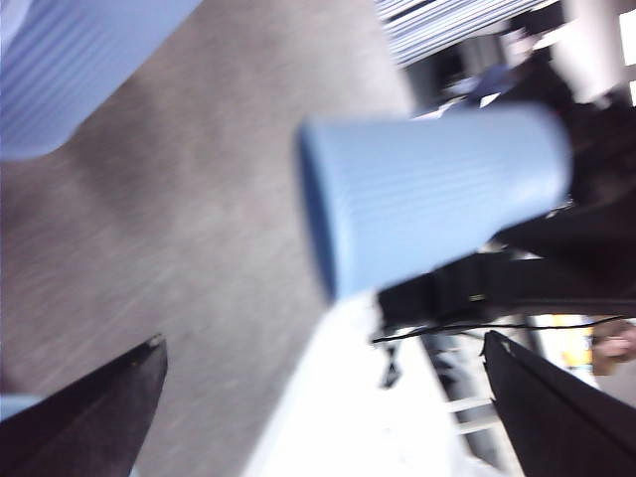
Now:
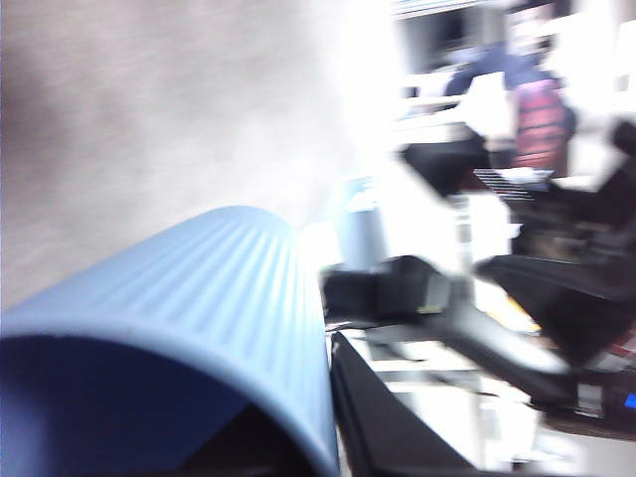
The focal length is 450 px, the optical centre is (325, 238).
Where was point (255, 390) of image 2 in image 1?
moved
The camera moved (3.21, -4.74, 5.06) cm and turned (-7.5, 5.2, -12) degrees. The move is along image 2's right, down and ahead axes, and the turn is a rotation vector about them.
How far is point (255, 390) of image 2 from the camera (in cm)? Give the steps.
Same point in image 1: it moved, so can't triangulate
Depth by eye ≈ 6.9 cm
